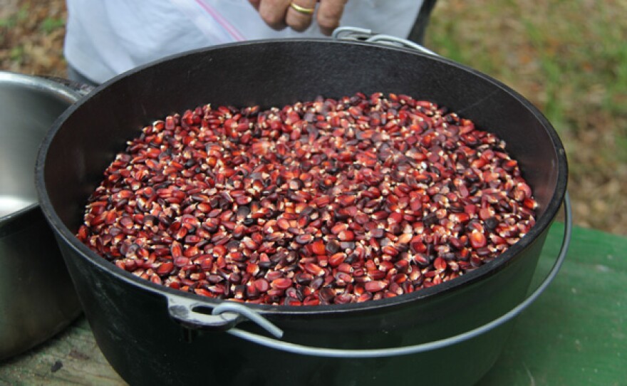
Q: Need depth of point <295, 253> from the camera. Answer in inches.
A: The range from the camera to point <295, 253> is 28.0 in.
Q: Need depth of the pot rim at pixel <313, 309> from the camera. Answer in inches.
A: The range from the camera to the pot rim at pixel <313, 309> is 22.8 in.
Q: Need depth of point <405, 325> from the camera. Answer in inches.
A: The range from the camera to point <405, 325> is 23.9 in.
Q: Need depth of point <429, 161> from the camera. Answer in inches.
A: The range from the camera to point <429, 161> is 32.1 in.
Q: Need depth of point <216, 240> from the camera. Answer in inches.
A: The range from the camera to point <216, 240> is 28.7 in.
